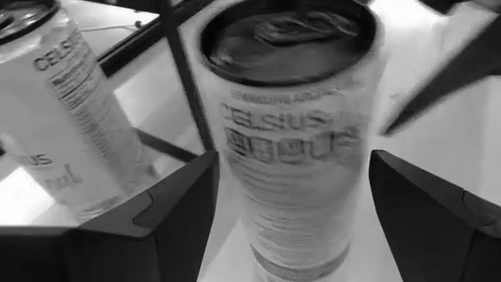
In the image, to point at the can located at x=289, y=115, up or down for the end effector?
up

